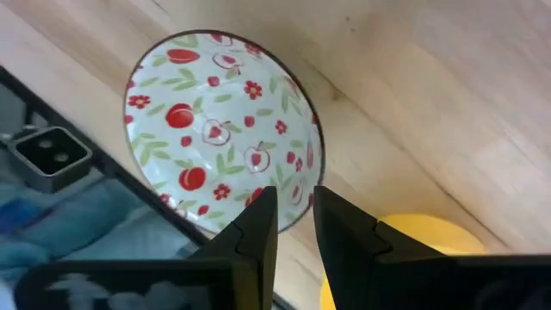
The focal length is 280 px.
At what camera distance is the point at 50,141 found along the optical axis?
24.4 cm

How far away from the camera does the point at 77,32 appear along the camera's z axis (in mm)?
217

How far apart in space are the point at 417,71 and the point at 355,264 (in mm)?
123

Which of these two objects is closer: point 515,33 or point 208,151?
point 515,33

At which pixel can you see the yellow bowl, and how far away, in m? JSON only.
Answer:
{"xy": [432, 231], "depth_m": 0.177}

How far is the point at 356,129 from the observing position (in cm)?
17.6

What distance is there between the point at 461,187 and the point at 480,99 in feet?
0.178

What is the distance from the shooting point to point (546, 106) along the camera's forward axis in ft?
0.453

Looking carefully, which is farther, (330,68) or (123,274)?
(330,68)

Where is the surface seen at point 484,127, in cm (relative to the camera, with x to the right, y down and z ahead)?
(11.5, -1.5, 15.2)

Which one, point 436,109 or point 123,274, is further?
point 436,109

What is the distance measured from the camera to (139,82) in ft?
0.498

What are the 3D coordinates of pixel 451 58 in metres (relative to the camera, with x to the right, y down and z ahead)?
(0.091, -0.049, 0.143)

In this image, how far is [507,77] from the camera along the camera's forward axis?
0.138 metres

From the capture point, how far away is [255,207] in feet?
0.275

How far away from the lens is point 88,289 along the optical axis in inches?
1.30

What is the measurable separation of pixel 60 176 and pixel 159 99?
140mm

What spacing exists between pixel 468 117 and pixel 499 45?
0.037 meters
